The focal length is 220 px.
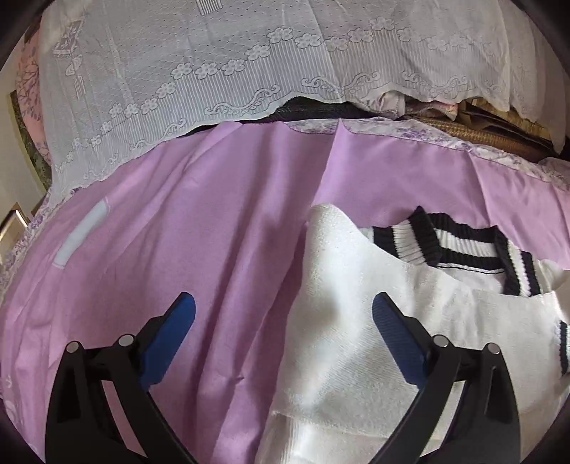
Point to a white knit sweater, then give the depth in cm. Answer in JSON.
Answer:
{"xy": [356, 285], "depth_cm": 15.2}

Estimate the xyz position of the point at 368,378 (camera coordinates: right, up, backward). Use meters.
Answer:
(0.054, -0.092, -0.111)

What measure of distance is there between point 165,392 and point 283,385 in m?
0.085

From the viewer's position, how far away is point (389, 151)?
0.933 ft

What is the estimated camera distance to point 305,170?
27.4cm

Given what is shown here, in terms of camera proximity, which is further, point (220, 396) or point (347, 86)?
point (347, 86)

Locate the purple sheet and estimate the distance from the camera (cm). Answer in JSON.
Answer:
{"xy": [177, 232], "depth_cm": 22.0}

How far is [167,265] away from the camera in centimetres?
18.8

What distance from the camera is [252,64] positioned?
0.363 m

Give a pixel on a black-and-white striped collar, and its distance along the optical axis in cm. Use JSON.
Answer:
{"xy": [463, 246], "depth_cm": 17.4}

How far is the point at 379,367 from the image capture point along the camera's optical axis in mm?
115

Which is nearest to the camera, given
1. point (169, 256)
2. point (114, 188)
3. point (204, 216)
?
point (169, 256)

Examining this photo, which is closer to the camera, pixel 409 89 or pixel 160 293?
pixel 160 293

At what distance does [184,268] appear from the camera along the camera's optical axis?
186 mm

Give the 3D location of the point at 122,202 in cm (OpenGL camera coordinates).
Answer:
(-27.6, 5.6, -30.2)

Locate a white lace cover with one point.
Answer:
[249, 71]

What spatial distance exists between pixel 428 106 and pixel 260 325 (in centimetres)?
53.8

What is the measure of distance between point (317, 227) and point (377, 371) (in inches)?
4.40

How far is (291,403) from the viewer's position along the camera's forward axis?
0.335 feet

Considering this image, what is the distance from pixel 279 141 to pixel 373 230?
0.696ft

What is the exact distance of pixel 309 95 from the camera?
0.415 meters
